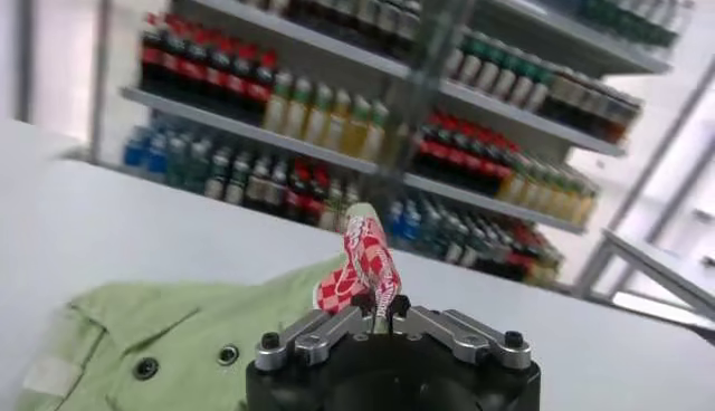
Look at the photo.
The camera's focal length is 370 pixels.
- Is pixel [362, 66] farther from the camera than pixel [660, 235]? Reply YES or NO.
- NO
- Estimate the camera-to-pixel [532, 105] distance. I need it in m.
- approximately 1.40m
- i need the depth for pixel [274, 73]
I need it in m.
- approximately 1.25m
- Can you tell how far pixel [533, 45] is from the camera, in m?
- approximately 1.56m
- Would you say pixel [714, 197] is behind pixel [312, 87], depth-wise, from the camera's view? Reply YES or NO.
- YES
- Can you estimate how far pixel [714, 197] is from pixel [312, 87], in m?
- approximately 2.66m
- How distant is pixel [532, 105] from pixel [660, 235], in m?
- approximately 1.72m
